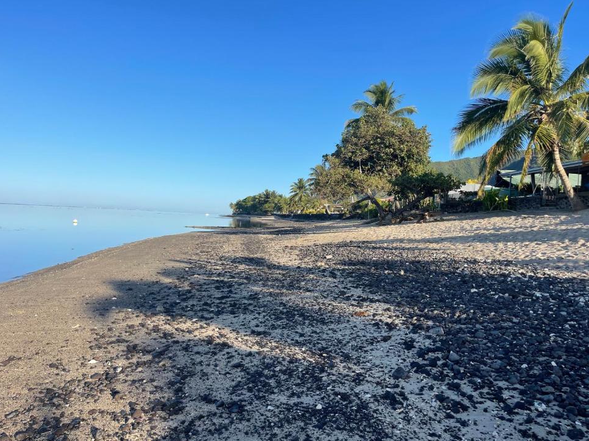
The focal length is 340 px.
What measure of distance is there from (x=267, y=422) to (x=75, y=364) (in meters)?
3.13

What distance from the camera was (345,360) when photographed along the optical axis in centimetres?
446

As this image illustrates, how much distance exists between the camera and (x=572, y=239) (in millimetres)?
10354

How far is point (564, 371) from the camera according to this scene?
12.2 ft

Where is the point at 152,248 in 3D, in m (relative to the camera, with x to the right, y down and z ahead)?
(-8.60, 1.69, 20.26)

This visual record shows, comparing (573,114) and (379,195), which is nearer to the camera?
(573,114)

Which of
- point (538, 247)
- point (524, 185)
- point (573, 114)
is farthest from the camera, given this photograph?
point (524, 185)

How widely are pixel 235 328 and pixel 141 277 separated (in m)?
6.63

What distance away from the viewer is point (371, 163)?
95.5ft

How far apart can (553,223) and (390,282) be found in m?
9.24

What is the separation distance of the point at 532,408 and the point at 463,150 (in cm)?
1586

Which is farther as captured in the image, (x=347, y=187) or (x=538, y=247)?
(x=347, y=187)

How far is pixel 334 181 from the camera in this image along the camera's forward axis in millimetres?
23956

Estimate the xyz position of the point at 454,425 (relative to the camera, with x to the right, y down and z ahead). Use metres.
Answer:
(1.46, 1.86, 3.09)

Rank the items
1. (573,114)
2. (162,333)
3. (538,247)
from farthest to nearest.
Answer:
(573,114) → (538,247) → (162,333)

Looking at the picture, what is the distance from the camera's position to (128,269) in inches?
496

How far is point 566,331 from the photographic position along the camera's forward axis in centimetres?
463

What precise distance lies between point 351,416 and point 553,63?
17.9m

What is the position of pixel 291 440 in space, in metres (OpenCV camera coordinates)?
(-0.02, 1.96, 3.02)

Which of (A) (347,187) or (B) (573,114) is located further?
(A) (347,187)

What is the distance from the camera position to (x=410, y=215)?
76.8 ft

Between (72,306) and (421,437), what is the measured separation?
25.7 ft

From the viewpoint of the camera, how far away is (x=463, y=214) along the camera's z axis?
71.6 ft
